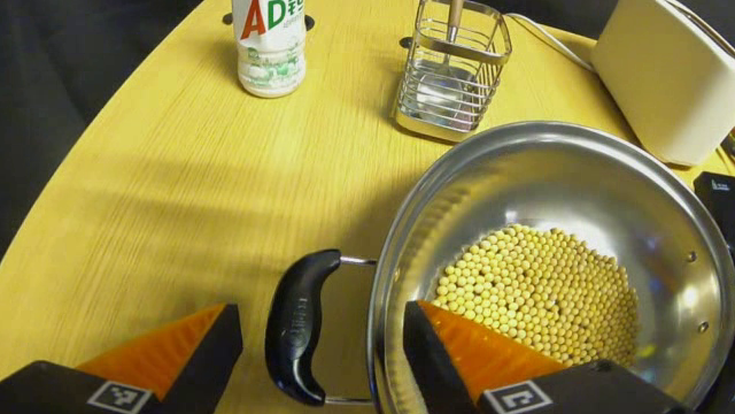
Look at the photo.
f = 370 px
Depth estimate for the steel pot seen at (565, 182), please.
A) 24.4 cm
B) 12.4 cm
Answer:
A
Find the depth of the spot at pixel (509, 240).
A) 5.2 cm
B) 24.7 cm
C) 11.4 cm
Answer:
B
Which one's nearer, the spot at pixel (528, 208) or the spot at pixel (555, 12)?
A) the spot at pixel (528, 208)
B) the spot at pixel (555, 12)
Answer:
A
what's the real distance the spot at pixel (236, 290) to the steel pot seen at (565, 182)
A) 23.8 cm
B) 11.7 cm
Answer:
A
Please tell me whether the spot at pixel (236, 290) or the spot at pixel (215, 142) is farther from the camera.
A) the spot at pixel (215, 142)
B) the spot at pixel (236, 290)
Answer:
A
